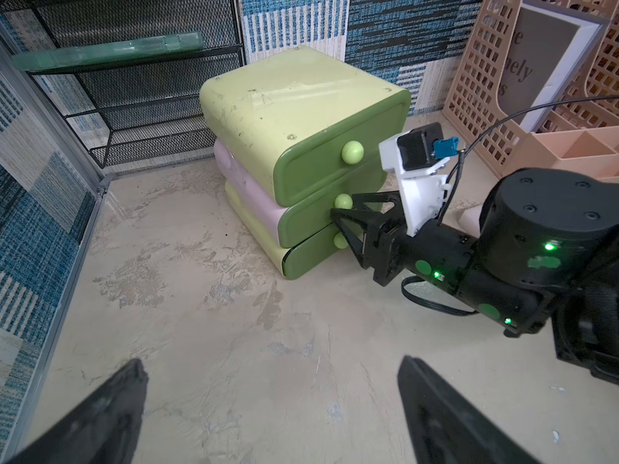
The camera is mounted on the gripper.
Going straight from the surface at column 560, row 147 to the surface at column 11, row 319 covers 91.6 centimeters.
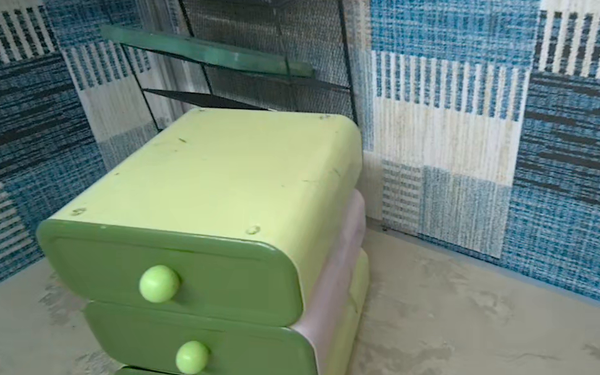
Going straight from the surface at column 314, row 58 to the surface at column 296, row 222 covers 39.6 centimeters.
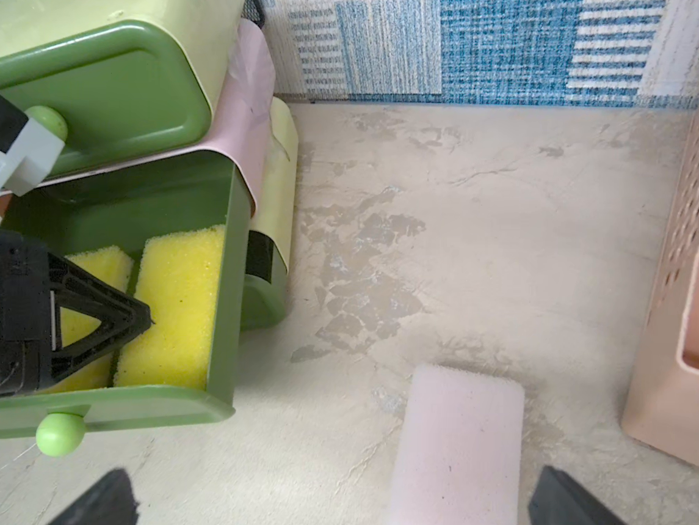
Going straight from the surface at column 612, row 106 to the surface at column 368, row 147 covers 27.1 centimeters.
